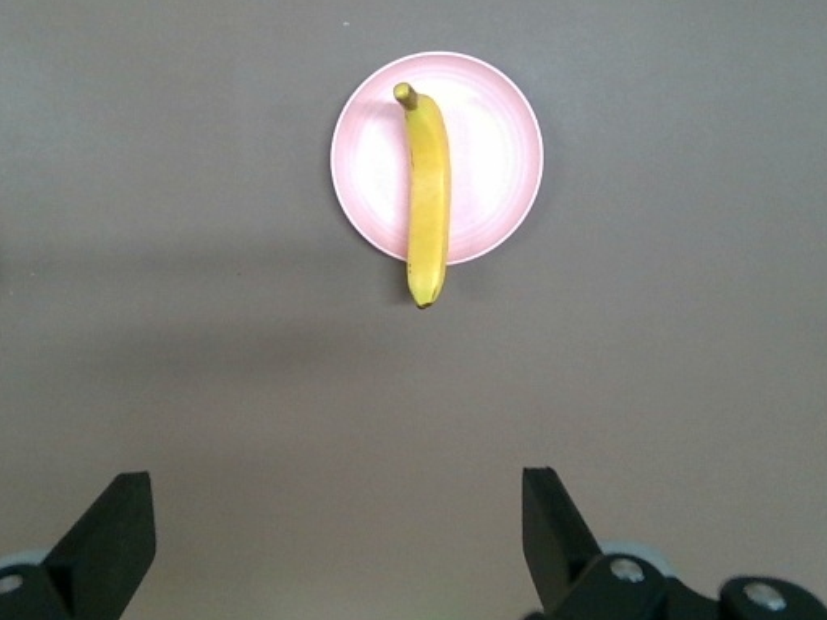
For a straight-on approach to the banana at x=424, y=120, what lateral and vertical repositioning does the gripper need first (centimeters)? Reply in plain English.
The move is 5.3 centimetres to the right and 12.8 centimetres up.
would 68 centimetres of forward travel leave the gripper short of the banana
nope
